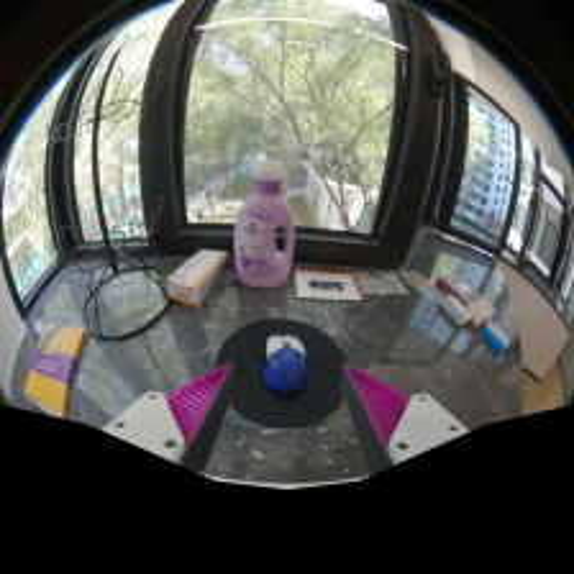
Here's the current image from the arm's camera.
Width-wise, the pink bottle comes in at 0.115m.
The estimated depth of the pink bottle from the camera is 0.470m.
